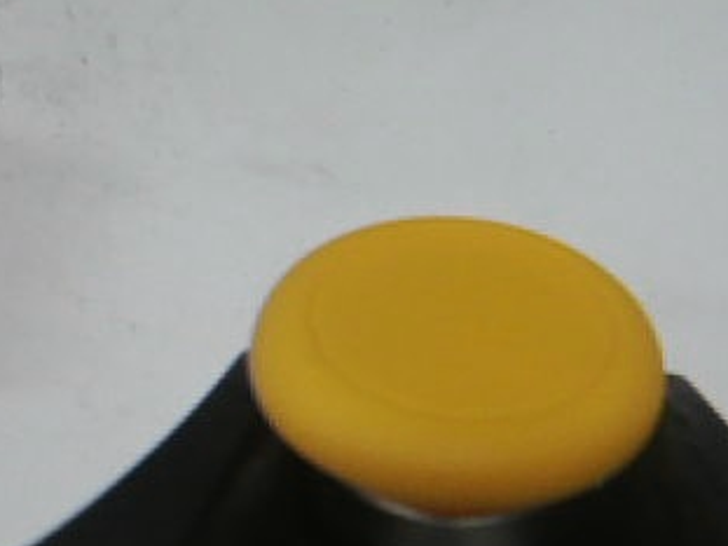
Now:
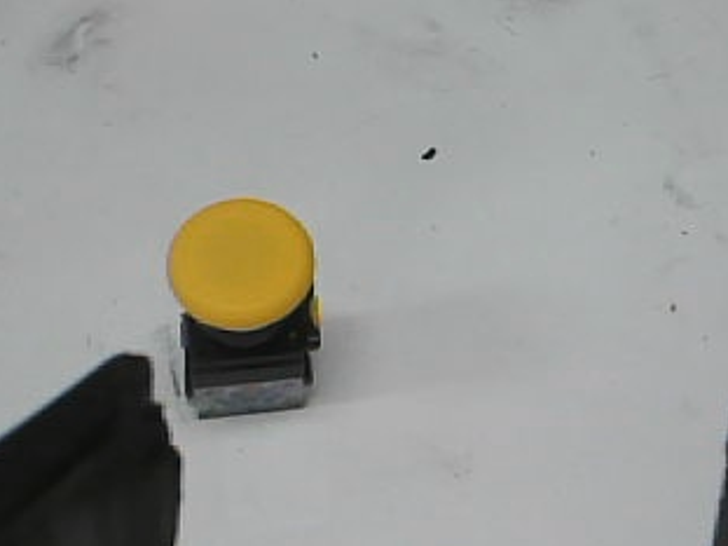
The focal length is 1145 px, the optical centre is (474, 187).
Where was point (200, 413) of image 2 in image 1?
hidden
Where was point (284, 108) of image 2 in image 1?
out of view
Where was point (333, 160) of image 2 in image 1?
out of view
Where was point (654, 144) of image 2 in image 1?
out of view
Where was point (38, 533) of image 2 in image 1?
on the gripper
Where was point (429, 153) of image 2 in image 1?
out of view
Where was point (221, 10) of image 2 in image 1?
out of view
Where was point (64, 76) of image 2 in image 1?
out of view
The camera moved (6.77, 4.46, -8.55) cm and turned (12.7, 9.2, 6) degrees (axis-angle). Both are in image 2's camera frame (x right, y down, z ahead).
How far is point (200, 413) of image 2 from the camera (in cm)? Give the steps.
Same point in image 1: hidden, so can't triangulate
Depth: about 34.1 cm
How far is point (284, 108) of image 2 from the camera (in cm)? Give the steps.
Same point in image 1: out of view, so can't triangulate
Depth: about 41.3 cm
